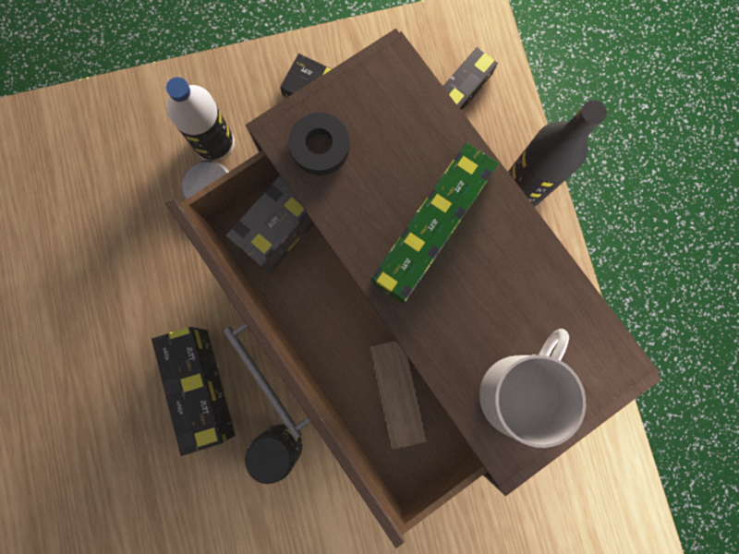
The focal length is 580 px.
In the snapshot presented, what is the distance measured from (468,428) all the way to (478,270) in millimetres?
180

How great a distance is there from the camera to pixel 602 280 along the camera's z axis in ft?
5.153

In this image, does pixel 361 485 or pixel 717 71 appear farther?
pixel 717 71

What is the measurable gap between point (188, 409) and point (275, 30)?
1226 mm

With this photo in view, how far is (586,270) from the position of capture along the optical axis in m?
0.962

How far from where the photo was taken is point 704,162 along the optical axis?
162.4cm

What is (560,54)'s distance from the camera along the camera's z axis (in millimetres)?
1665

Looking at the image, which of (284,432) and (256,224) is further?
(284,432)

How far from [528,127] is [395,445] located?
594 mm

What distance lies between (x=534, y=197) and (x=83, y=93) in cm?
77.9

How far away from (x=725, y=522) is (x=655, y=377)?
1138mm

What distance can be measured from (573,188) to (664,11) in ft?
2.014

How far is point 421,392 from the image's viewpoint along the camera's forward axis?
781 millimetres

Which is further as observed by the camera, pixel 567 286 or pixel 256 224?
pixel 256 224

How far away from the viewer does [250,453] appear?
2.563 ft

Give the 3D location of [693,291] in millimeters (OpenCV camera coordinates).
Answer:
(880, 39, 1570)

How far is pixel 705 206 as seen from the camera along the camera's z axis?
1605mm

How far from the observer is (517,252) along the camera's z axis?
67.7 cm

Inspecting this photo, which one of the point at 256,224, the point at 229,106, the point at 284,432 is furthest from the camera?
the point at 229,106

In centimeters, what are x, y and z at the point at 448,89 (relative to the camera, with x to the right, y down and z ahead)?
(13.1, -31.2, 95.9)

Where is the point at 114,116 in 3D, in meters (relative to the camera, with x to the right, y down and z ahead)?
(-0.437, -0.274, 0.989)

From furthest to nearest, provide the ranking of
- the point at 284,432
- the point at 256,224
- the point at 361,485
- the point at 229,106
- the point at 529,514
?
the point at 229,106 → the point at 529,514 → the point at 284,432 → the point at 256,224 → the point at 361,485

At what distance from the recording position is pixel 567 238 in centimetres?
97.0
